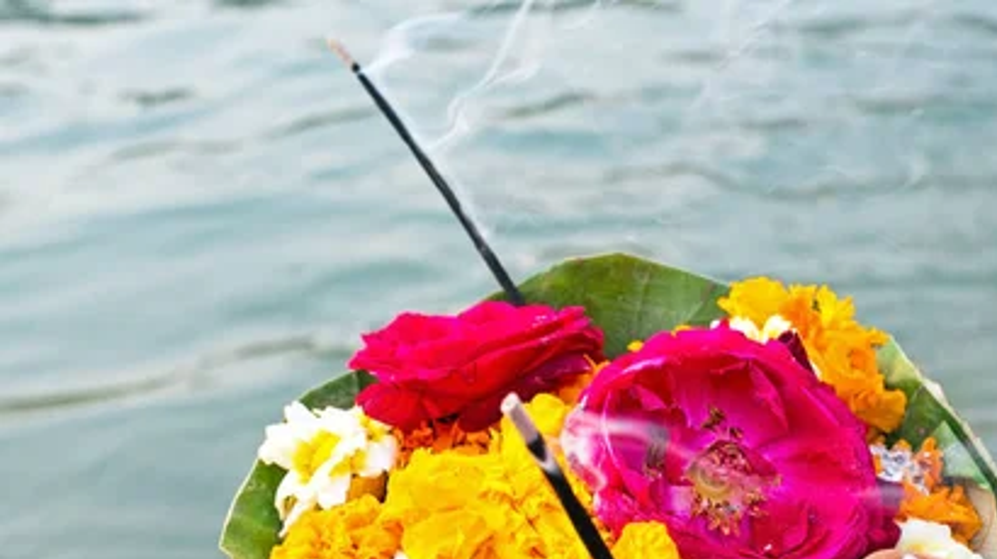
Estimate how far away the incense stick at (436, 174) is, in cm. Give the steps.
Endpoints: (336, 41), (523, 304)
True size ≈ 7.4 cm
Size in the image = √((523 − 336)² + (304 − 41)²) = 323 px
Focal length ≈ 2970 px
Depth = focal length × true size ÷ size in the image = 2970 × 7.4 ÷ 323 = 68.0 cm
